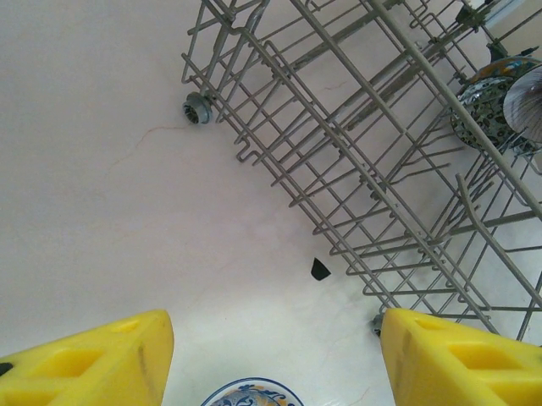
1. Which is the more faraway one, the spot at pixel (x=447, y=150) or the spot at pixel (x=461, y=66)? Reply in plain English.
That would be the spot at pixel (x=461, y=66).
2. What is the direct line distance between the spot at pixel (x=226, y=227) and the spot at pixel (x=35, y=157) (mm)? Roughly is fine. Reply in plain English.
Roughly 191 millimetres.
3. Of the two, the spot at pixel (x=35, y=157) and the spot at pixel (x=408, y=131), which is closest to the camera? Reply in plain English.
The spot at pixel (x=35, y=157) is closer.
4. How much extra distance from the camera does the spot at pixel (x=226, y=227) have compared with the spot at pixel (x=51, y=337) (mm)? Roughly is fine. Reply in plain English.
The spot at pixel (x=226, y=227) is 85 millimetres farther back.
5. What distance is the spot at pixel (x=235, y=378) from the camera at (mm)? Roughly is fine. Reply in plain English.
About 320 millimetres.
6. Can you estimate how far the spot at pixel (x=408, y=131) is from the spot at pixel (x=447, y=150) (mm)? Roughly is fine. Reply in plain English.
Somewhere around 72 millimetres.
